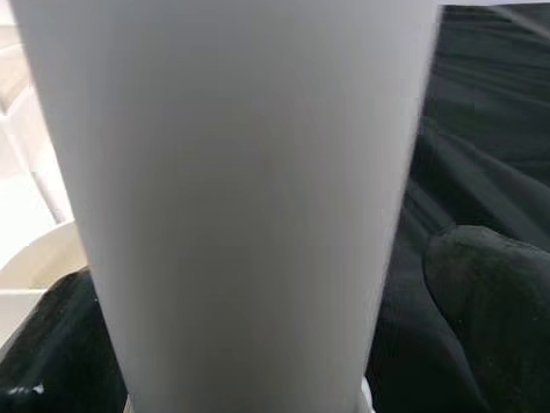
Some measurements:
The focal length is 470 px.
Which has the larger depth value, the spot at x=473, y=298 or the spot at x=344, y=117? the spot at x=473, y=298
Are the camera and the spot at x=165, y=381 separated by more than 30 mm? yes
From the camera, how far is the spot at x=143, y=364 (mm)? 63 mm
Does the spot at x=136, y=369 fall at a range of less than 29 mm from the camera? no
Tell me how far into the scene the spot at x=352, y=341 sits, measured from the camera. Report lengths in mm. 63 mm
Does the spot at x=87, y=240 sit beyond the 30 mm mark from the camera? yes
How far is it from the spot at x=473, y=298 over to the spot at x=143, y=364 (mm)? 55 mm
